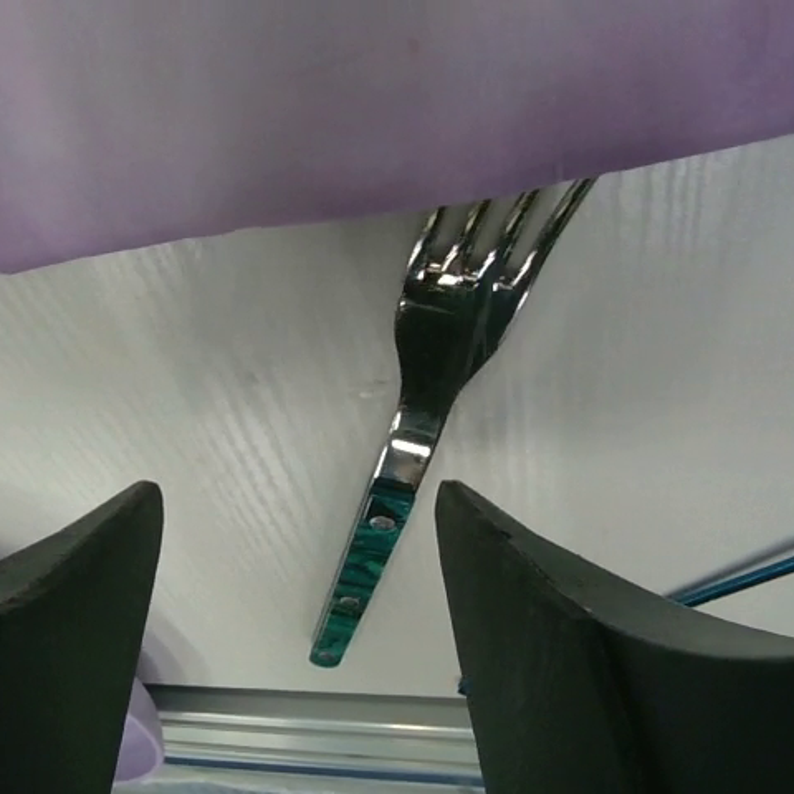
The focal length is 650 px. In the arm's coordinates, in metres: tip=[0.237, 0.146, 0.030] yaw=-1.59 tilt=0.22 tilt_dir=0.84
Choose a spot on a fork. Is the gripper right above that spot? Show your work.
Fork: pixel (463, 298)
Where the gripper would land: (312, 430)
Offset right in the image ≈ 0.031 m
Offset up in the image ≈ 0.045 m
Image right, in the arm's axes = (cos(yaw), sin(yaw)) = (cos(-1.59), sin(-1.59)) = (-0.019, -1.000)
Image up, in the arm's axes = (-sin(yaw), cos(yaw)) = (1.000, -0.019)
Move = offset right · image right + offset up · image up = 0.031 · (-0.019, -1.000) + 0.045 · (1.000, -0.019) = (0.044, -0.032) m
Goal = tip + move = (0.237, 0.146) + (0.044, -0.032) = (0.281, 0.114) m
Distance to move = √(0.044² + (-0.032)²) = 0.054 m
Lined up (within 0.02 m)? 0.054 ≥ 0.02, so no
